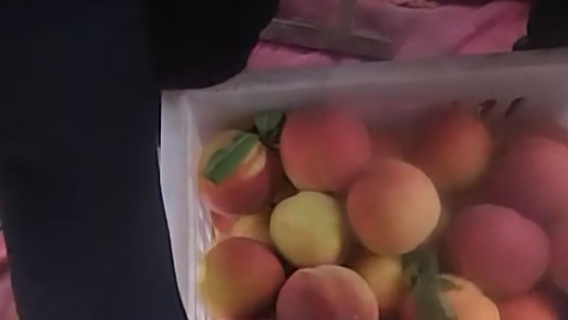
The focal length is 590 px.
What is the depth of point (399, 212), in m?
0.399
